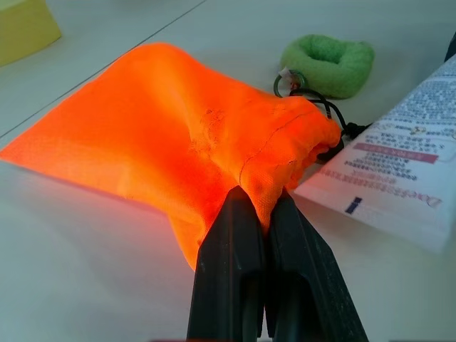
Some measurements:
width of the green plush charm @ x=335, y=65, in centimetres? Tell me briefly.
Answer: 6.6 centimeters
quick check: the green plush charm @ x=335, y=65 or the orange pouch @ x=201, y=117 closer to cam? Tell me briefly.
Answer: The orange pouch, I think.
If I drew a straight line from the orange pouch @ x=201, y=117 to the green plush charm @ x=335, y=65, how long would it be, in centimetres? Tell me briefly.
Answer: ~13.0 centimeters
